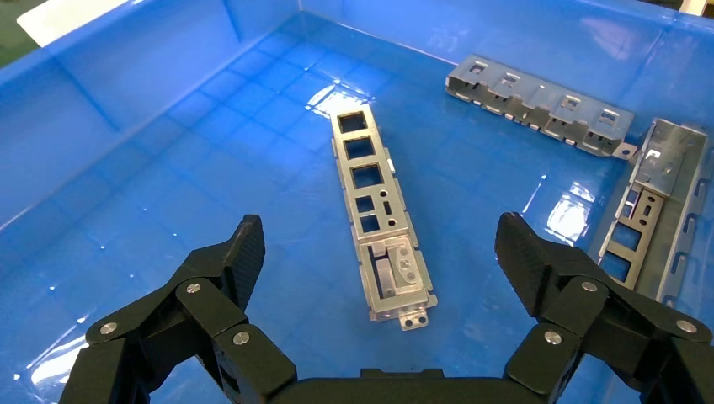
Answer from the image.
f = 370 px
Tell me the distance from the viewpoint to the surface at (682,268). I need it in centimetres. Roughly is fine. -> 16 centimetres or so.
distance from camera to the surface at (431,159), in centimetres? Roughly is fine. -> Around 23 centimetres.
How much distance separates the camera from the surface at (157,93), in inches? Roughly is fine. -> Approximately 10 inches.
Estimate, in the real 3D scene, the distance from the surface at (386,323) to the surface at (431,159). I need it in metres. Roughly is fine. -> They're about 0.11 metres apart.
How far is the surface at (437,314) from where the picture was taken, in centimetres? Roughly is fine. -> 19 centimetres from the camera.
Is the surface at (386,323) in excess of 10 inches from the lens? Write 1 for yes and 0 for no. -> 0
